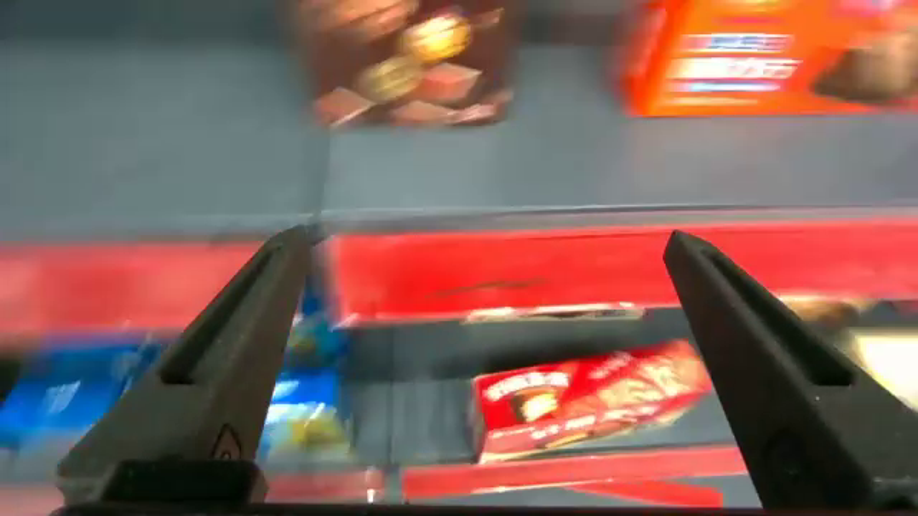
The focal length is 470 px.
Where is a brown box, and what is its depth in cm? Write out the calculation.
Location: (409, 56)
Opposite edges: (307, 63), (508, 63)
Size in the image = 508 - 307 = 201 px
Physical size: about 8.8 cm
Distance from the camera = focal length * physical size / size in the image = 470 * 8.8 / 201 = 20.6 cm
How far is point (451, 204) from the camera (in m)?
0.198
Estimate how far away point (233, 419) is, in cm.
8.0
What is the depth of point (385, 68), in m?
0.204
